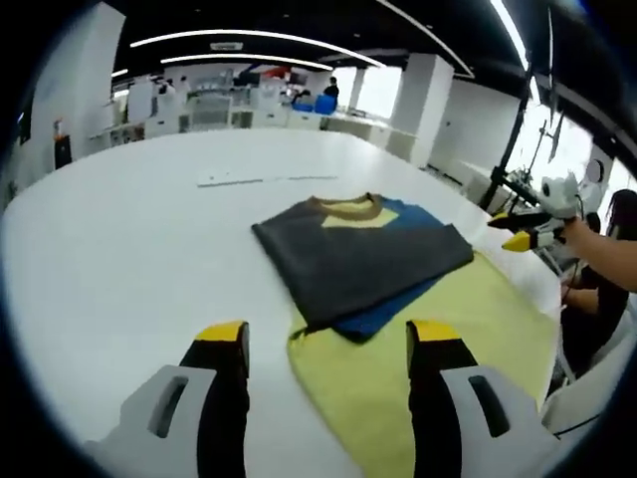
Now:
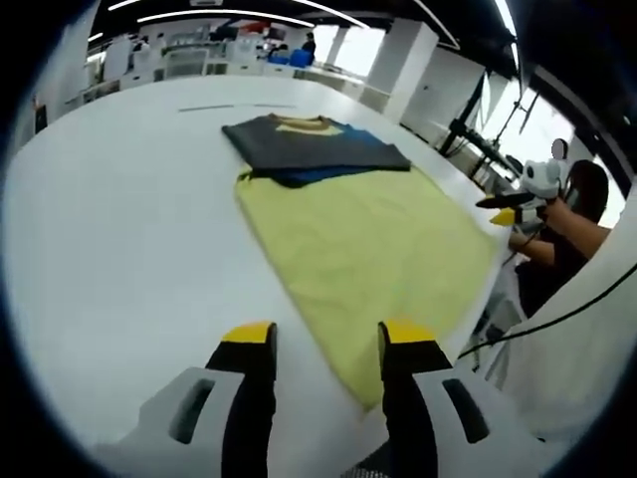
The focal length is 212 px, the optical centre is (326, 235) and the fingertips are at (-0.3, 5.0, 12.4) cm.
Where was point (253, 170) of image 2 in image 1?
[308, 325]
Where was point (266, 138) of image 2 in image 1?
[313, 246]
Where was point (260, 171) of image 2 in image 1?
[319, 324]
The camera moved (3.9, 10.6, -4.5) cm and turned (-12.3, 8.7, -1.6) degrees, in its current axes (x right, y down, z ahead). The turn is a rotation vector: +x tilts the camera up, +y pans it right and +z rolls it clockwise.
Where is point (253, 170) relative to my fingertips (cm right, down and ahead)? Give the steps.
In image 1: (308, 325)
Lens distortion: too large to triangulate
Depth by eye ≈ 21.7 cm
Right of the camera ≈ -8.1 cm
Down from the camera ≈ -7.1 cm
Offset = (right, down, depth) - fingertips = (-8.1, -7.1, 21.7) - (-0.3, 5.0, 12.4) = (-7.8, -12.1, 9.3) cm
Would the fingertips close on that exact spot? no
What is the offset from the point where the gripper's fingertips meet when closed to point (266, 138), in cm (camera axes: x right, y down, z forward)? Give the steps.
In image 1: (313, 246)
Lens distortion: too large to triangulate
Depth by eye ≈ 28.1 cm
Right of the camera ≈ -8.9 cm
Down from the camera ≈ -14.2 cm
Offset = (right, down, depth) - fingertips = (-8.9, -14.2, 28.1) - (-0.3, 5.0, 12.4) = (-8.6, -19.2, 15.7) cm
Would the fingertips close on that exact spot? no
